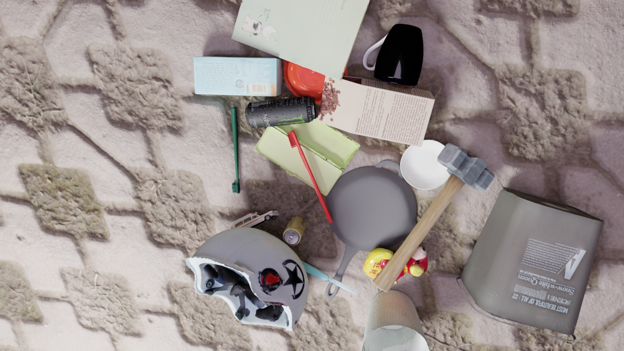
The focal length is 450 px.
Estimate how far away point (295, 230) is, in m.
0.943
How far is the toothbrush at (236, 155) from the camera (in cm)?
96.6
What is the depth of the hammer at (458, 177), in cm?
88.7
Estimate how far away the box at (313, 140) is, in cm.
93.7
